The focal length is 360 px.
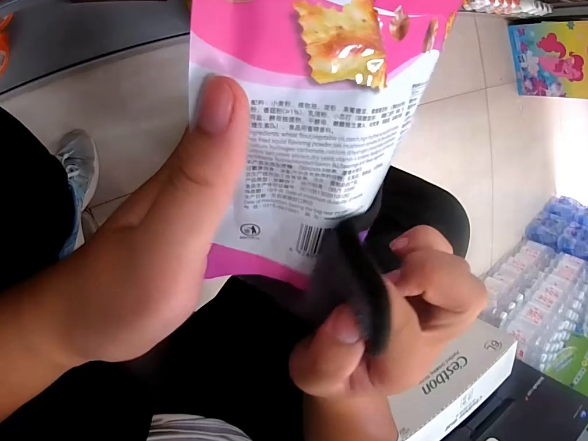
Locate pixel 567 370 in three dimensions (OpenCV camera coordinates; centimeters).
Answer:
(114.9, 66.3, 108.7)

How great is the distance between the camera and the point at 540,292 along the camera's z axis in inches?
47.77

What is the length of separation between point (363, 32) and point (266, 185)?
0.066m

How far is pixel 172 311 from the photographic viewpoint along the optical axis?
10.8 centimetres

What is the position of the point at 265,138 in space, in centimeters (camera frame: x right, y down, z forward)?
(-1.0, -2.7, 11.7)

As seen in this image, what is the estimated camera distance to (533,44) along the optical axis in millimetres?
1091

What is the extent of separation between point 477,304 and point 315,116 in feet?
0.379

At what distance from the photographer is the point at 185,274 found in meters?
0.107

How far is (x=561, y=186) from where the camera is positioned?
176.5 centimetres

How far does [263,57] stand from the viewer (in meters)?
0.098

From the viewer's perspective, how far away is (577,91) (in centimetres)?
101.2

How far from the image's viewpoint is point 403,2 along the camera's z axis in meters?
0.101

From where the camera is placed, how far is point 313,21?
3.63 inches

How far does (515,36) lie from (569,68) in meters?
0.285

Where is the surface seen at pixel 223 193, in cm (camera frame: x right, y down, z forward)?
(-2.0, -0.8, 10.2)

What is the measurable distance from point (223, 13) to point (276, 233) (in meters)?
0.091

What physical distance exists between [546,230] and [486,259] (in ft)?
1.571

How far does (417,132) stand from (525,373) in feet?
3.251
